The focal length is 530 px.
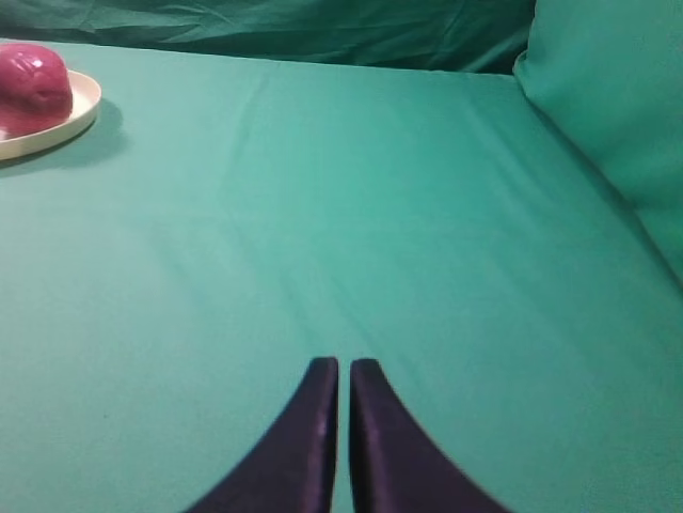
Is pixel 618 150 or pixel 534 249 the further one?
pixel 618 150

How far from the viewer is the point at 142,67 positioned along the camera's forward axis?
630mm

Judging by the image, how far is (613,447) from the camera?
0.869 ft

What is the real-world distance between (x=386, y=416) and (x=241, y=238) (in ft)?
0.998

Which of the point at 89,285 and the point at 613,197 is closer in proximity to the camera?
the point at 89,285

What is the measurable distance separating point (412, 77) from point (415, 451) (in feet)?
2.044

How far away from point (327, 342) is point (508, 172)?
0.263 meters

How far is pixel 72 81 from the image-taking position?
0.549 m

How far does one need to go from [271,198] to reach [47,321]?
183 mm

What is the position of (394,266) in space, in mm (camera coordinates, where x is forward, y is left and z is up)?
(366, -38, -13)

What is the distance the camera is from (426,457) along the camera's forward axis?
78 mm

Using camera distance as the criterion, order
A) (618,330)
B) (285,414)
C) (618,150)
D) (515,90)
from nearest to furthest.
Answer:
(285,414)
(618,330)
(618,150)
(515,90)

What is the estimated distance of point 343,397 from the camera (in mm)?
281

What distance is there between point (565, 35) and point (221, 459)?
50.4 cm

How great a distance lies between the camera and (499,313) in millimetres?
334

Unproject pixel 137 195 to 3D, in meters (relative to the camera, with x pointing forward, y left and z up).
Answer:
(0.420, 0.161, 0.042)

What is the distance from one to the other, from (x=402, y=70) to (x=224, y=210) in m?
0.366

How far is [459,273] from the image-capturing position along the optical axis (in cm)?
36.4

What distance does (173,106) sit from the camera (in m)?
0.551

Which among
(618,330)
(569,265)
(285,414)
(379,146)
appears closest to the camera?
(285,414)

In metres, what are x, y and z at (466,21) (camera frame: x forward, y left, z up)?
(0.682, -0.163, 0.290)

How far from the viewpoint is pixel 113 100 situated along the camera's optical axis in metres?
0.554

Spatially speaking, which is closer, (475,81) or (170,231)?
(170,231)
